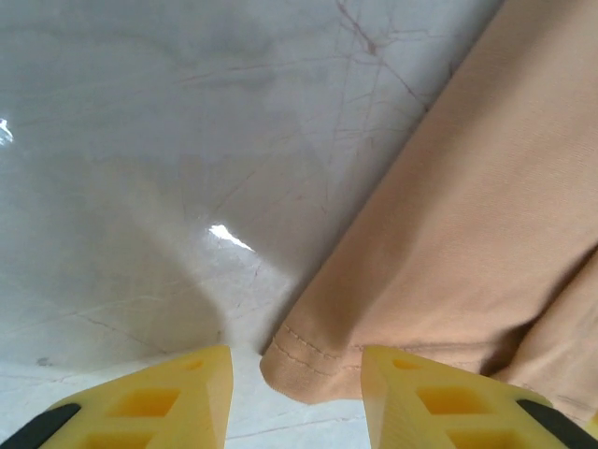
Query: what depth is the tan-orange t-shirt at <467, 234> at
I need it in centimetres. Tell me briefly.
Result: In this image, the depth of the tan-orange t-shirt at <467, 234> is roughly 9.8 centimetres.
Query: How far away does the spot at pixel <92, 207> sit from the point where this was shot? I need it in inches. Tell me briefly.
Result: Relative to the camera, the spot at pixel <92, 207> sits at a depth of 2.7 inches.
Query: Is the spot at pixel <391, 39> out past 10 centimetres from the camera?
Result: Nope.
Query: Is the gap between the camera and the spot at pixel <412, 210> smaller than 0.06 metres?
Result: Nope.
